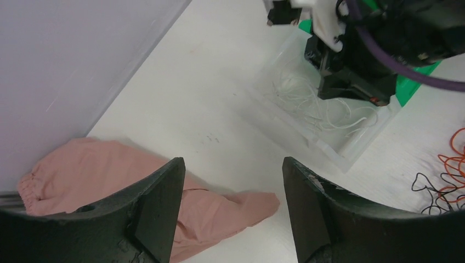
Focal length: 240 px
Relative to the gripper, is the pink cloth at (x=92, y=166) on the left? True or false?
true
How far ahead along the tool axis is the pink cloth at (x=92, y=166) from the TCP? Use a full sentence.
The approach depth from the fingertips to the pink cloth at (x=92, y=166) is about 14.8 centimeters.
